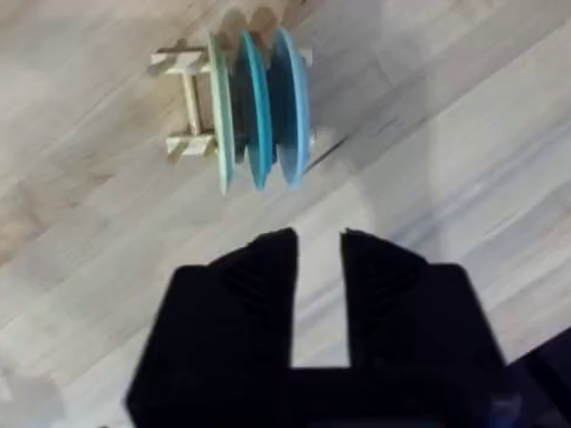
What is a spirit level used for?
A spirit level is used to check whether a surface is perfectly horizontal or vertical.
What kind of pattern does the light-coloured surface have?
Diagonal wood grain
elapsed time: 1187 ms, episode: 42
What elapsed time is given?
The elapsed time is 1187 ms.
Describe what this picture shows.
A dark gripper points toward a small wooden rack holding three plates in green, teal and blue shades on a pale wooden surface.
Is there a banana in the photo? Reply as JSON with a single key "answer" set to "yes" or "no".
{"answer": "no"}
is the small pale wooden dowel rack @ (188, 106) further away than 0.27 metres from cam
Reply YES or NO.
YES.
